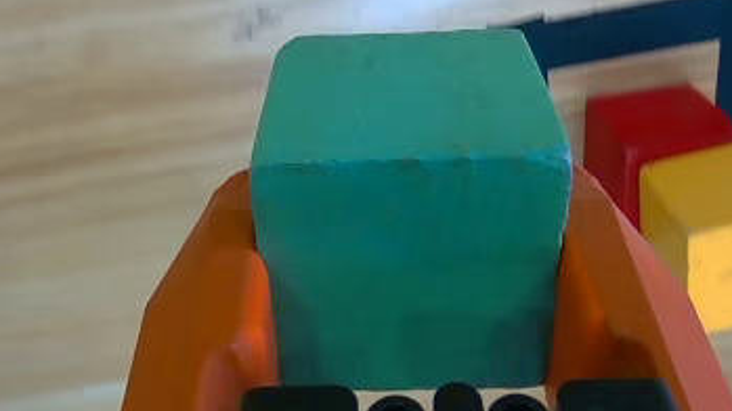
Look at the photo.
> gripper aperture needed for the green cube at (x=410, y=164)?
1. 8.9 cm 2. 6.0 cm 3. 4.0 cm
3. 4.0 cm
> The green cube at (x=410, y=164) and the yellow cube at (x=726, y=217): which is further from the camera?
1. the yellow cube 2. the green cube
1. the yellow cube
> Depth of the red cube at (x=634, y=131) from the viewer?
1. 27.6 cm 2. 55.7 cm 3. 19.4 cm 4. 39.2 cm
1. 27.6 cm
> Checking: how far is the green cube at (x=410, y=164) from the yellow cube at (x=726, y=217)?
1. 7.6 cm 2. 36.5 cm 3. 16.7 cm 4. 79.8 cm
3. 16.7 cm
